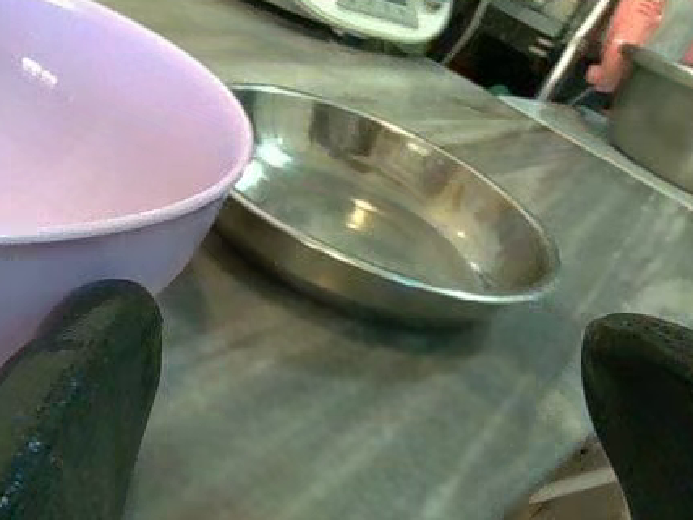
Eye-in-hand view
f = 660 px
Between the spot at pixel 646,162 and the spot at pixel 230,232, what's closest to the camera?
spot at pixel 230,232
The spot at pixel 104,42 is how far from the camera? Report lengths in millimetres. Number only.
178
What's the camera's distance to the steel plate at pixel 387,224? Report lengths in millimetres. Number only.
294
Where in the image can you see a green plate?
Can't see any green plate.
